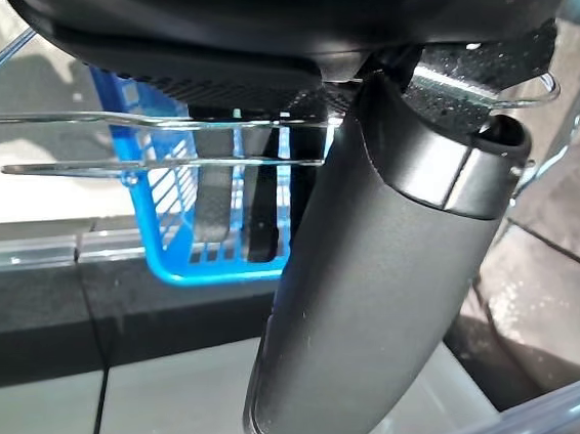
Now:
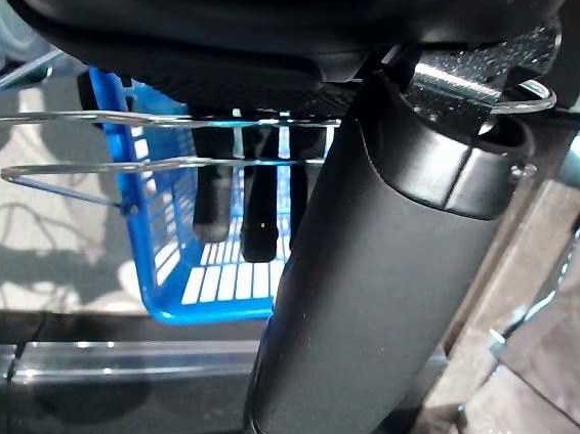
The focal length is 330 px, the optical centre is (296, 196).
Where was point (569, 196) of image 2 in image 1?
[579, 40]
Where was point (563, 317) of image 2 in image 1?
[572, 170]
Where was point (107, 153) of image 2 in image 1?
hidden
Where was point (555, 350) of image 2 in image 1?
[563, 200]
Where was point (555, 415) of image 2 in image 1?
[565, 260]
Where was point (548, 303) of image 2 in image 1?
[559, 159]
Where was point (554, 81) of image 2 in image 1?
out of view
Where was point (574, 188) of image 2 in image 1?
out of view
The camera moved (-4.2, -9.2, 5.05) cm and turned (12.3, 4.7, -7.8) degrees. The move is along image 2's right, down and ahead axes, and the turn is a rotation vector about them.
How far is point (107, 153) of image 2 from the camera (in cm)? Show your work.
In image 1: hidden, so can't triangulate
Depth by eye: about 55.9 cm
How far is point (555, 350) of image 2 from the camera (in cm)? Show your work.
In image 1: (563, 200)
Lens distortion: small
With the camera's turn undone = (563, 200) rotated by (-12.3, -4.7, 7.8) degrees = (522, 304)
Parallax in y = 304 - 350 = -46 px
Pixels from centre = 304 - 196 = 108 px
Depth = (focal length * move down - pixels from centre * move ahead) / parallax = (330 * (-9.2) - 108 * 5.05) / (-46) = (-3036 - 545.4) / (-46) = -3581.4 / (-46) = 77.9 cm
